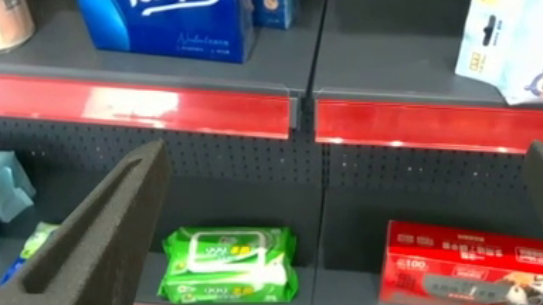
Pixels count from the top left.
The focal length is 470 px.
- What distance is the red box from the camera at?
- 25.0 inches
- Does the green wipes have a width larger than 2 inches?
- Yes
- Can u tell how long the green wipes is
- 7.0 inches
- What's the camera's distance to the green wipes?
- 26.1 inches
